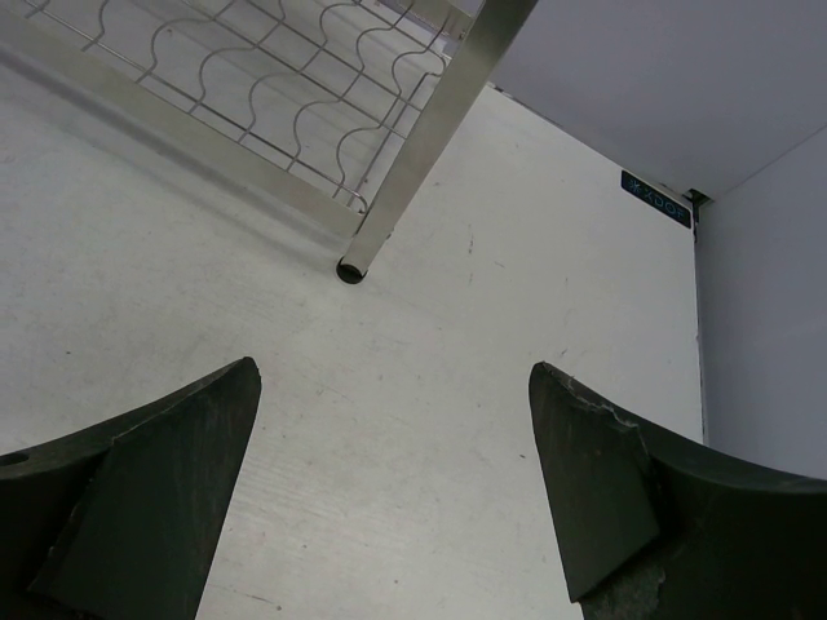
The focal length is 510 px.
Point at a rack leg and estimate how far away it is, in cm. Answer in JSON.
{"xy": [486, 29], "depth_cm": 23.0}
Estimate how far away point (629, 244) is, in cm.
56.2
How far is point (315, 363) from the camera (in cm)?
35.9
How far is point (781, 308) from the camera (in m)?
0.51
